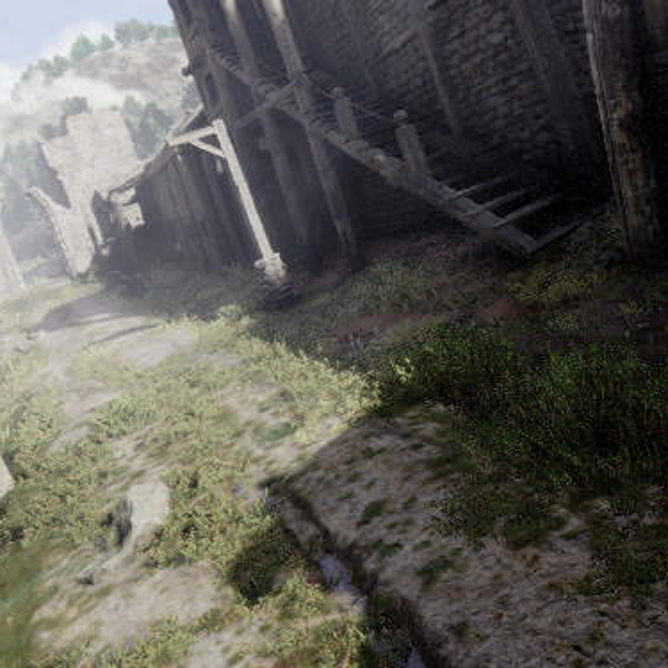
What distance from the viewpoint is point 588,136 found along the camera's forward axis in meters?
10.8

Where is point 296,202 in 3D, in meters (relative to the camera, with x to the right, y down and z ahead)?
(-1.13, -3.94, 16.39)

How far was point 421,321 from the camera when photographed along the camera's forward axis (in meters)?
9.47

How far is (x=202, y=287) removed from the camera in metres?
20.5

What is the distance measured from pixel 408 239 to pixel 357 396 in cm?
918

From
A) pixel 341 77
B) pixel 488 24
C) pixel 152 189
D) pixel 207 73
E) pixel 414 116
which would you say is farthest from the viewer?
pixel 152 189

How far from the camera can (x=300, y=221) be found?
54.2ft

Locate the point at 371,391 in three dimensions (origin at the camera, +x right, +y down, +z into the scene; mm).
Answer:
(414, 631, 7225)

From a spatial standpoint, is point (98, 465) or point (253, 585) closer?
point (253, 585)

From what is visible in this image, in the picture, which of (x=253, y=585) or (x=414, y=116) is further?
(x=414, y=116)

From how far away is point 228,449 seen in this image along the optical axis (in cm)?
692

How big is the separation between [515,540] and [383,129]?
432 inches

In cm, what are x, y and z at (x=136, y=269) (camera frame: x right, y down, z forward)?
(-1107, -364, 3057)

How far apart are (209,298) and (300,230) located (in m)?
3.94

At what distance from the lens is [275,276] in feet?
45.4

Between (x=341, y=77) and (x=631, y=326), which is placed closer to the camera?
(x=631, y=326)

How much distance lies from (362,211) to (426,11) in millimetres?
6468

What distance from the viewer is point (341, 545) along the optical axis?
4.57 m

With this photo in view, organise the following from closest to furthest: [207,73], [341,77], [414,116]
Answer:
[414,116], [341,77], [207,73]

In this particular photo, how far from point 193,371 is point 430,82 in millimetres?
8560

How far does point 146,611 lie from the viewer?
431 cm

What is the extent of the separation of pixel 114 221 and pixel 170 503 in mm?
29284

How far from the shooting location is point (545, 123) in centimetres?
1118
